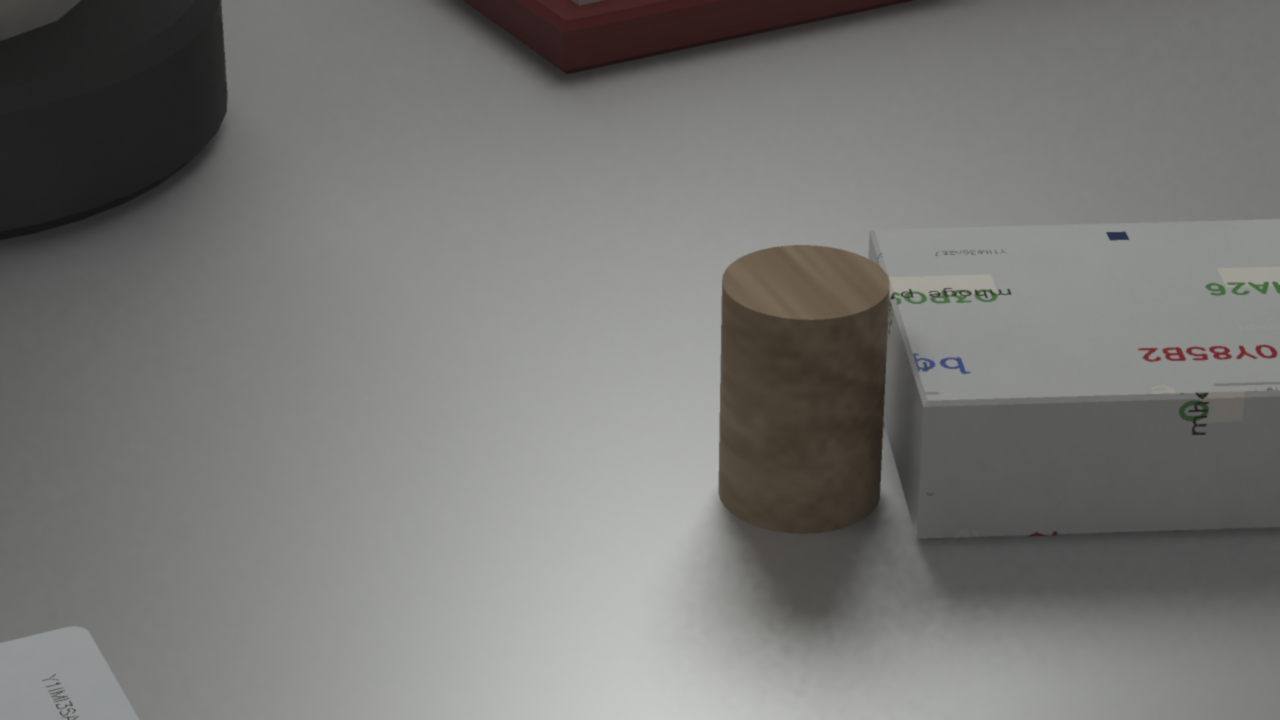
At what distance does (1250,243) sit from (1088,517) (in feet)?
0.255

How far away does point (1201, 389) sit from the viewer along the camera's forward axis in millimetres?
540

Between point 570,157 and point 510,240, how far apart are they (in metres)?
0.046

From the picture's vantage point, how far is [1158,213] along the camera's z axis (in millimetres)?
672

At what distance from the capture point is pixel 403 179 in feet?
2.255

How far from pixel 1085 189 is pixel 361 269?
0.542 ft

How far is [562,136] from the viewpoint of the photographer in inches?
27.91

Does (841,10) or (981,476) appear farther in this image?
(841,10)

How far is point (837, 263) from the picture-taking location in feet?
1.805

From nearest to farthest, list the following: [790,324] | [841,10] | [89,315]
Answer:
[790,324] → [89,315] → [841,10]

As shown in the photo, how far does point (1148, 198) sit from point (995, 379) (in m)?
0.151

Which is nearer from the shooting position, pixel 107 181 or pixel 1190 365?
pixel 1190 365

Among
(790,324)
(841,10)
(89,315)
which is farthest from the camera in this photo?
(841,10)

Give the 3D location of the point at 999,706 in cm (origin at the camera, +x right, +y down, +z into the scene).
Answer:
(6.0, 5.7, 50.3)

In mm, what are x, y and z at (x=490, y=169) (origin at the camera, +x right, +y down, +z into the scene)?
(-34, -44, 692)

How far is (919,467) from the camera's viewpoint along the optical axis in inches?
21.35

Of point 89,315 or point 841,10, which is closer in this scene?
point 89,315

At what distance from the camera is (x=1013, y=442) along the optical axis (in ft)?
1.772

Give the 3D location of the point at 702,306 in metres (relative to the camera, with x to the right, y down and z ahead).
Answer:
(0.013, -0.011, 0.632)

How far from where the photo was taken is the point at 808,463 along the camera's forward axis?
544 millimetres

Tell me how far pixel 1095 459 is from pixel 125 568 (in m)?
0.174

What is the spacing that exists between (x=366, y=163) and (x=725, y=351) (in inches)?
6.86

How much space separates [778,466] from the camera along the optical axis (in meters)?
0.545
